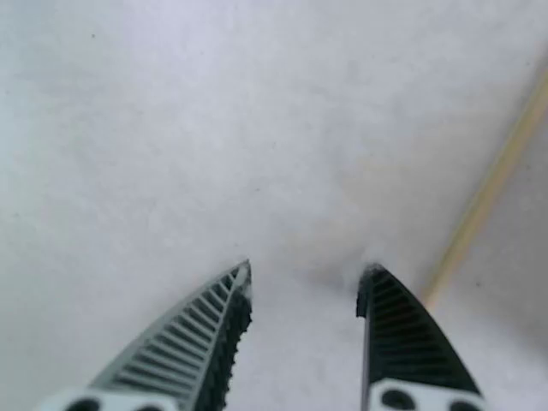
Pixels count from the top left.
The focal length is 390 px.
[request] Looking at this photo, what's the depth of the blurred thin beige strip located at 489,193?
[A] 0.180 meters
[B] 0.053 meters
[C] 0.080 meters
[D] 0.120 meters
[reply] D
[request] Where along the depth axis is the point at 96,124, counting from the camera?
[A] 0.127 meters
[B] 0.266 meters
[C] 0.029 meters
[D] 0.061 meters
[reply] A
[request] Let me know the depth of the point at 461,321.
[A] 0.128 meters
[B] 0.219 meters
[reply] A
